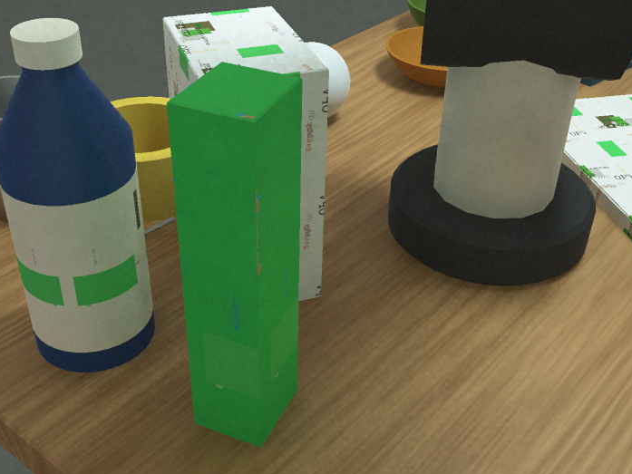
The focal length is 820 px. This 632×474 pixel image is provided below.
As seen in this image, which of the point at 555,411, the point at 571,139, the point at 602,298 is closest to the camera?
the point at 555,411

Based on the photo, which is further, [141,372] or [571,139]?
[571,139]

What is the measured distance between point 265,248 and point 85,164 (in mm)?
100

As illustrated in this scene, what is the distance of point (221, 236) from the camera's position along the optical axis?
1.114 feet

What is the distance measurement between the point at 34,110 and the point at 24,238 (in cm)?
6.8

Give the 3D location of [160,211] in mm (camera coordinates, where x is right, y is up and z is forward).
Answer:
(-108, 18, 566)

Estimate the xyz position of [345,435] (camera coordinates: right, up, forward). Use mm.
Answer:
(15, -101, 415)

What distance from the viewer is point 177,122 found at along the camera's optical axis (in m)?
0.32

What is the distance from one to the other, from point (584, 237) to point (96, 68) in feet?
7.99

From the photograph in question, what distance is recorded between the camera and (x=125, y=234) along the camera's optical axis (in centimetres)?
41.3

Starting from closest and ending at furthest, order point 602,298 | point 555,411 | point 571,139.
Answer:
point 555,411, point 602,298, point 571,139

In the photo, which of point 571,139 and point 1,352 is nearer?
point 1,352

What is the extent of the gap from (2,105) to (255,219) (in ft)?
1.04

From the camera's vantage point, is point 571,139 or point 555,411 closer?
point 555,411

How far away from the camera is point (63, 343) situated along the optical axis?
43.5 cm

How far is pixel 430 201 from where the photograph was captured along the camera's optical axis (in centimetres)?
53.2

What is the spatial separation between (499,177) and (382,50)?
1.198 feet

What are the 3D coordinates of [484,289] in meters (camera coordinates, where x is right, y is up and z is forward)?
(0.106, -0.033, 0.515)

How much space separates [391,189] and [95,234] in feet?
0.73

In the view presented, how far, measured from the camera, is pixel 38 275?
411 mm

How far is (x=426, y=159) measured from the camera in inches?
22.72

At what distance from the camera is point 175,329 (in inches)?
18.77

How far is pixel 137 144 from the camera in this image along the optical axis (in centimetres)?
62.8
